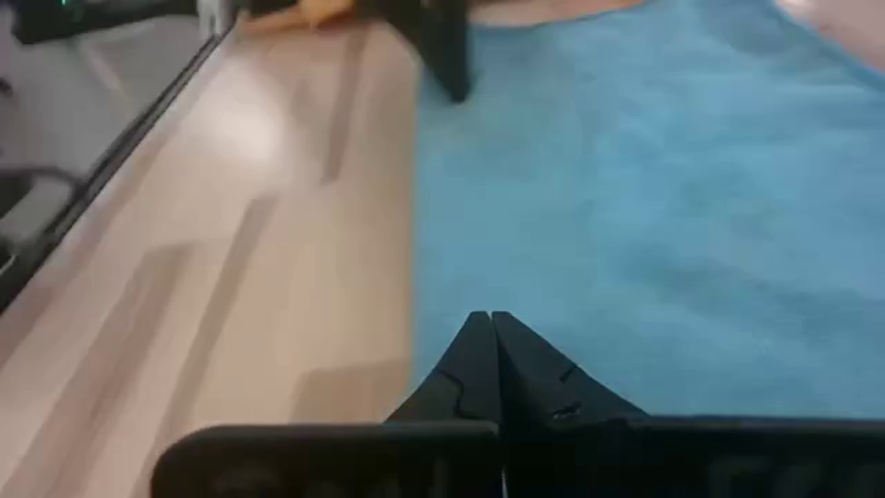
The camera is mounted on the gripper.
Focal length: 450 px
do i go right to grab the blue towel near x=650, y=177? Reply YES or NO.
YES
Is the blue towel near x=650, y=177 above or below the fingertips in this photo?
above
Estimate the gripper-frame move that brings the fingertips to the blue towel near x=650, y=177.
right 6.9 cm, up 2.1 cm, forward 7.6 cm
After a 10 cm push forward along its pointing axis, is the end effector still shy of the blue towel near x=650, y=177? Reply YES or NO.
NO
